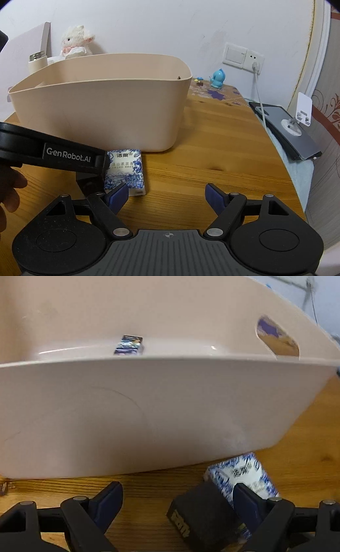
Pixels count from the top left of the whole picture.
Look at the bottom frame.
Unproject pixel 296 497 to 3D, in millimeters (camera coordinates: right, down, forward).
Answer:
(118, 77, 199)

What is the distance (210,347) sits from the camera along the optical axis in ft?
1.077

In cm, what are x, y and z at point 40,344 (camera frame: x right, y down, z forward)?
(-16.2, -8.8, 26.8)

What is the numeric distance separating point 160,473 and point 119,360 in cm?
12.4

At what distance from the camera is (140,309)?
0.917 ft

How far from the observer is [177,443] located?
0.522ft

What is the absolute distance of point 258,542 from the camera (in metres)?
0.064

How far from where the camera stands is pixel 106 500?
113 millimetres

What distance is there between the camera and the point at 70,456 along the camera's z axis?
14.5cm

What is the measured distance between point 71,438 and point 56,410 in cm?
2.6

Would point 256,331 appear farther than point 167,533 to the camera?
Yes

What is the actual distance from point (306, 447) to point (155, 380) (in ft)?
0.710

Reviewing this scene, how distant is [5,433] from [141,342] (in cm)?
20.0

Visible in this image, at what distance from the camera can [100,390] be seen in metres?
0.105

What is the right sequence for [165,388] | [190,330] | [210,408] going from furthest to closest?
[190,330] → [210,408] → [165,388]

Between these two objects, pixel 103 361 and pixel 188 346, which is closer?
pixel 103 361

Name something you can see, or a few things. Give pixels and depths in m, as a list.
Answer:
- table (309,449): 0.244 m
- small black box (204,522): 0.143 m
- big beige bin (112,411): 0.118 m
- tissue pack (243,473): 0.182 m

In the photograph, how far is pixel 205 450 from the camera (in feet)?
0.586
